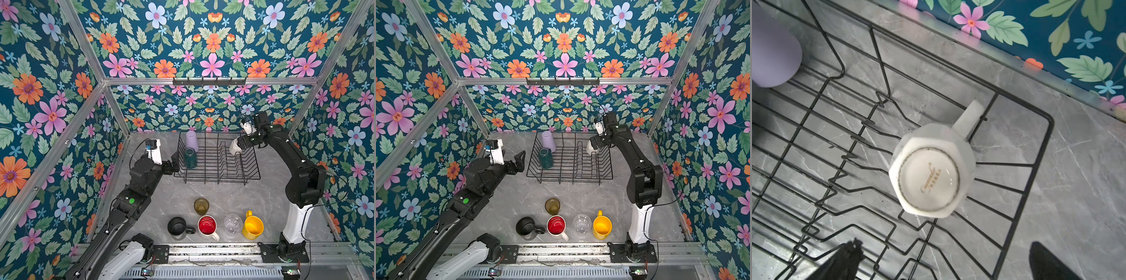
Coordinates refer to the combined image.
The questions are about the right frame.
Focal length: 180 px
Prompt: Q: in the gripper's own frame, how should the end effector translate to align with the cream-white mug at (x=929, y=181)?
Response: 0.7 cm to the left; 0.8 cm up

Prompt: Depth of the cream-white mug at (x=929, y=181) from the viewer?
Response: Around 13.2 cm

